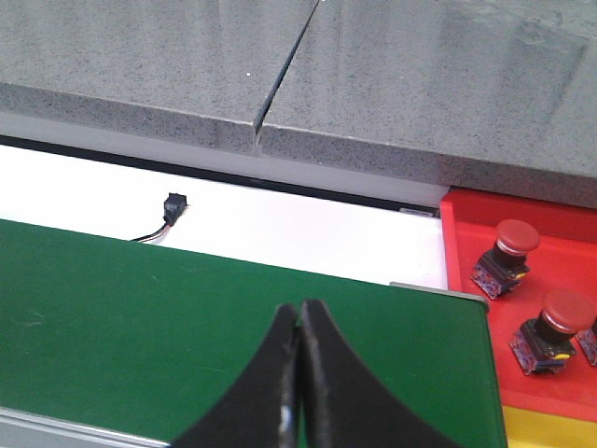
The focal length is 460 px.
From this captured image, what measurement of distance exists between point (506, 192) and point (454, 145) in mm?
75

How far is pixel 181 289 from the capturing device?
353mm

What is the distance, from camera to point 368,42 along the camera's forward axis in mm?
673

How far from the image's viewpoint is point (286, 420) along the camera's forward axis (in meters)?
0.067

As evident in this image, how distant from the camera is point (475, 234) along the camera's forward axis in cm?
52.0

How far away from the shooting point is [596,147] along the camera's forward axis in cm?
50.2

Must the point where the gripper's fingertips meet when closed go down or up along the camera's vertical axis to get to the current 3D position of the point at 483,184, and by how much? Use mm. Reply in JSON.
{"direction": "up", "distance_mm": 62}

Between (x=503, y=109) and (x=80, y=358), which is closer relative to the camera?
(x=80, y=358)

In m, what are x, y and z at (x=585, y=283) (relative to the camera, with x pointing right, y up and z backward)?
(0.298, -0.072, -0.477)

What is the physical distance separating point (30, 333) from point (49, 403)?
0.058 meters

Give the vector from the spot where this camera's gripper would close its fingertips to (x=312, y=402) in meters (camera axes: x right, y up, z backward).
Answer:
(0.000, -0.002, 0.033)

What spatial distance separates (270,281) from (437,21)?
0.592 m

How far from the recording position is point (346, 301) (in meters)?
0.356

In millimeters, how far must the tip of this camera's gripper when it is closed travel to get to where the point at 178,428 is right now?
203

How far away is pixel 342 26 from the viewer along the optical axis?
2.338ft

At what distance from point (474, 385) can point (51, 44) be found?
60.4cm

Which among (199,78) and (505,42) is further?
(505,42)

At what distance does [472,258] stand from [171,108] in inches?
14.16

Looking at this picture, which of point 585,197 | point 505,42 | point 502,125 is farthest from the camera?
point 505,42

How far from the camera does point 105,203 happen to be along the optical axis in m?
0.520

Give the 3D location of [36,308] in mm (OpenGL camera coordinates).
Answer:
(-186, -68, -333)

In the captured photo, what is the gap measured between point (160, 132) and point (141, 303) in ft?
0.772

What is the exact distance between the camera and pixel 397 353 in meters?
0.327

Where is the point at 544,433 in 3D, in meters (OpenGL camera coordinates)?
(0.187, -0.165, -0.347)

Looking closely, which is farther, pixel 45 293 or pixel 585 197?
pixel 585 197

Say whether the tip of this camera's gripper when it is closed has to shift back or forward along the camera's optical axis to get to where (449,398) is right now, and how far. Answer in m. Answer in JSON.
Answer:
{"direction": "forward", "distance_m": 0.190}

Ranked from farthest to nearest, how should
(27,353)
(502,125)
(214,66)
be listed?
1. (214,66)
2. (502,125)
3. (27,353)
